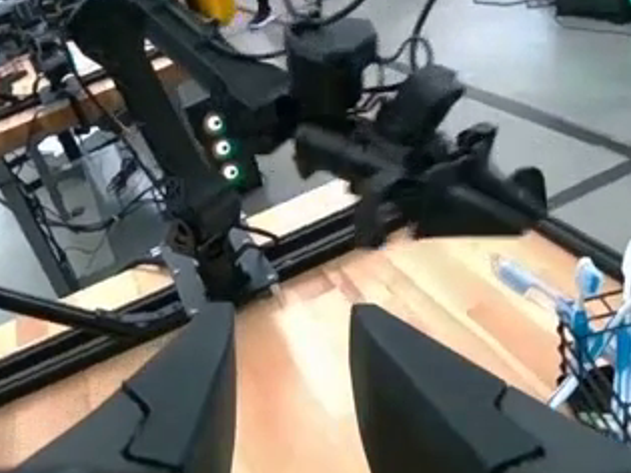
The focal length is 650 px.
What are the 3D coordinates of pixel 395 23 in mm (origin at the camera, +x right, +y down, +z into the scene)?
(515, -1409, 4330)

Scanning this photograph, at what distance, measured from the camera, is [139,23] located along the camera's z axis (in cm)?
64.1

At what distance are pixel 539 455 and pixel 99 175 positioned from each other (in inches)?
122.64

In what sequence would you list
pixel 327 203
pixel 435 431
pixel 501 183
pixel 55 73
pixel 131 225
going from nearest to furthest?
pixel 435 431 < pixel 501 183 < pixel 327 203 < pixel 55 73 < pixel 131 225

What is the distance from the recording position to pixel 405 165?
49.6 centimetres

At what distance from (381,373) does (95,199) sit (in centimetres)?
283.9

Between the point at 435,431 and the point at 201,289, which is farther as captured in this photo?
the point at 201,289

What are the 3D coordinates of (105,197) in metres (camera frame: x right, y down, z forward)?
(-0.930, -0.173, 2.775)

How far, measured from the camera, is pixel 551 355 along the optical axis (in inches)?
25.75

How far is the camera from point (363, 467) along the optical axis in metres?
0.592

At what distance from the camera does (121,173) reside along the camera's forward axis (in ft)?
9.396

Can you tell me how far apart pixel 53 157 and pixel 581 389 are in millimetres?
3183

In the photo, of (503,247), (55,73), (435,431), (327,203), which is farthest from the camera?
(55,73)

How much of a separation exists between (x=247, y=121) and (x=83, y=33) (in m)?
0.216

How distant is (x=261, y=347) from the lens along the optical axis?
75.8 cm

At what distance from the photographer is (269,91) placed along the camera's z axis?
1.876 feet

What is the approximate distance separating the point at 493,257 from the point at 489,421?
74.9cm

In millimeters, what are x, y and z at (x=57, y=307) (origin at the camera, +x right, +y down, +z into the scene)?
(-314, 86, 758)

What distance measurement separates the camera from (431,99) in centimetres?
50.9

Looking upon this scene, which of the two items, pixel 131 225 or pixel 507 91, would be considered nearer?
pixel 131 225

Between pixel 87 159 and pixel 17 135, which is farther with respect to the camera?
pixel 87 159

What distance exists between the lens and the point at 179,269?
87.1 centimetres

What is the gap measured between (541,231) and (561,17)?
332.9 centimetres
